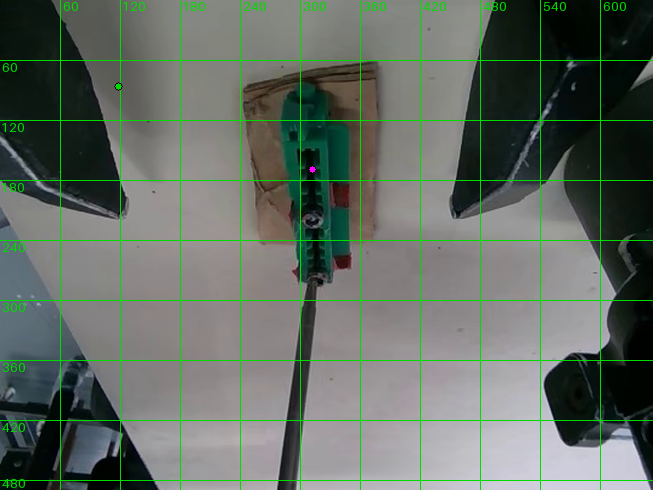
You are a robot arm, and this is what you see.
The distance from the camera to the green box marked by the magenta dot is 9.8 cm.
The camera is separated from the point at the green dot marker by 9.5 cm.
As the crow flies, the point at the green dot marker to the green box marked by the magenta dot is 4.2 cm.
